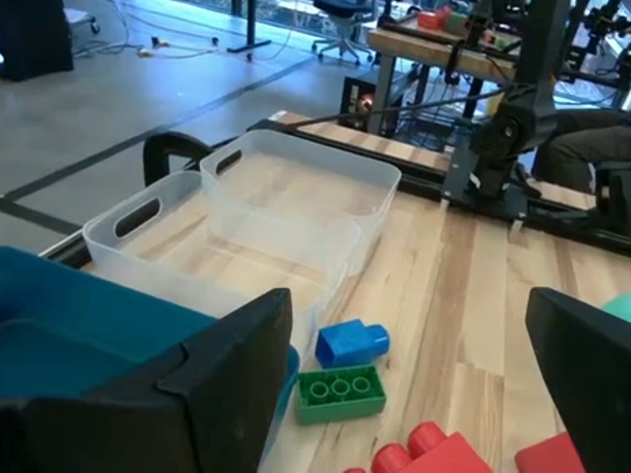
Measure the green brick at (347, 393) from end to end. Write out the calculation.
True size ~ 6.3 cm
Edges: (298, 399), (382, 389)
Size in pixels = sqrt((382 - 298)**2 + (399 - 389)**2) = 85 px
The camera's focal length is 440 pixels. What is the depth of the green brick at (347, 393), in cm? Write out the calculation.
Depth = focal length * true size / size in pixels = 440 * 6.3 / 85 = 32.6 cm
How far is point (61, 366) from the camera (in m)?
0.324
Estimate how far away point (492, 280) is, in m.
0.514
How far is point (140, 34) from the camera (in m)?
4.082
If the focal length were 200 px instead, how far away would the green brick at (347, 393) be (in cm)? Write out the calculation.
Depth = focal length * true size / size in pixels = 200 * 6.3 / 85 = 14.8 cm
